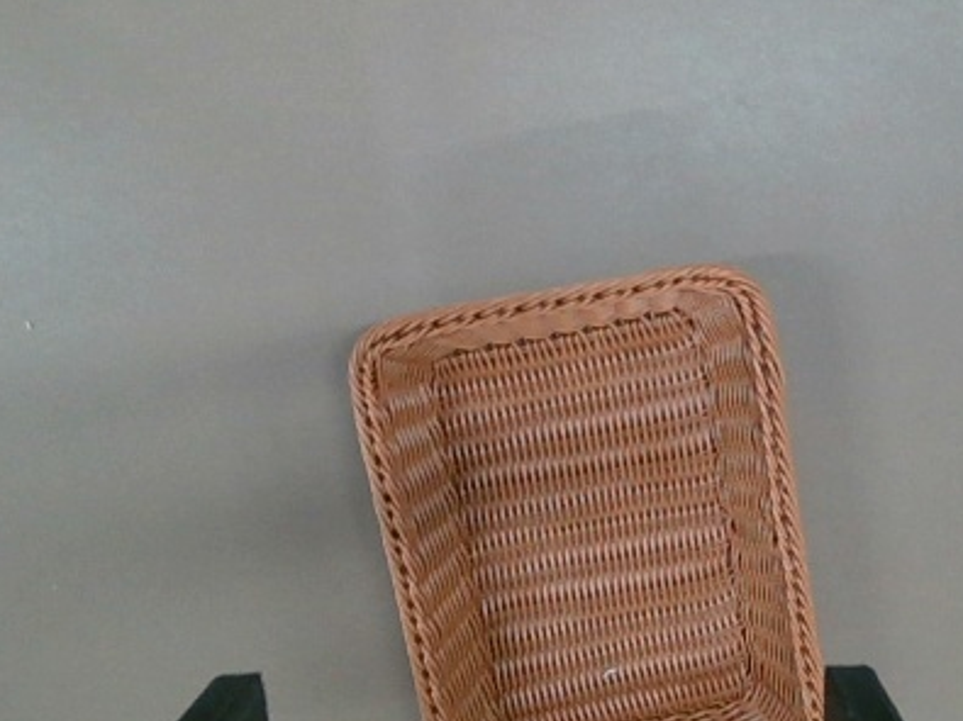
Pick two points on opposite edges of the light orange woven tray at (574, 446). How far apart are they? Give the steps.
True size ≈ 24.3 cm
Edges: (395, 590), (799, 522)
Apparent size = sqrt((799 - 395)^2 + (590 - 522)^2) = 410 px
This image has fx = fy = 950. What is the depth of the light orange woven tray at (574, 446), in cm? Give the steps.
Depth = focal length * true size / apparent size = 950 * 24.3 / 410 = 56.3 cm
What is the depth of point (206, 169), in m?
0.57
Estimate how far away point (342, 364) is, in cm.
59.5
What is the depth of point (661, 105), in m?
0.57
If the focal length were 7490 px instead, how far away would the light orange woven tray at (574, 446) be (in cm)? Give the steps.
Depth = focal length * true size / apparent size = 7490 * 24.3 / 410 = 443.9 cm
